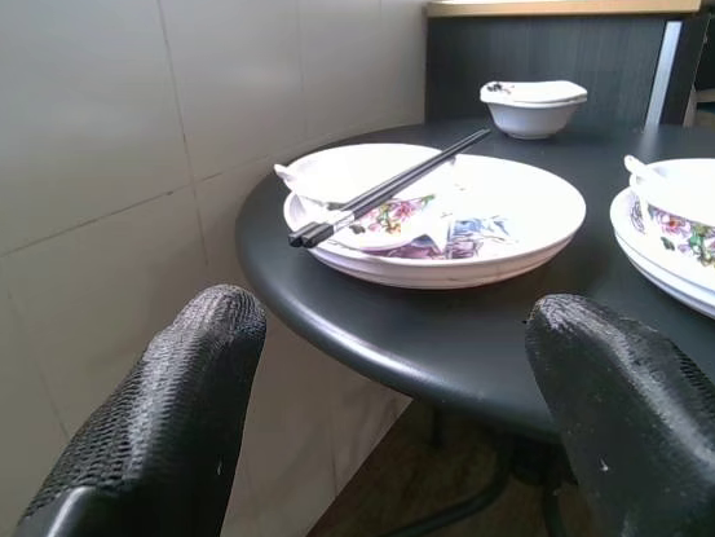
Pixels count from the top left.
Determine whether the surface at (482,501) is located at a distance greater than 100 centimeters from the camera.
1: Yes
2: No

2: No

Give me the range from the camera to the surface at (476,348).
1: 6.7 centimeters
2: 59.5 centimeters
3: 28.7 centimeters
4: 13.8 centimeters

3: 28.7 centimeters

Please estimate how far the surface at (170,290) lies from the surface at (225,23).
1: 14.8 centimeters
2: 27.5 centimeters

2: 27.5 centimeters

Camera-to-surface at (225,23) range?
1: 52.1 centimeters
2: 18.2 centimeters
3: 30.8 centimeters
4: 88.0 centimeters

1: 52.1 centimeters

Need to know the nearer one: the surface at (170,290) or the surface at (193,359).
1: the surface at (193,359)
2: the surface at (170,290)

1: the surface at (193,359)

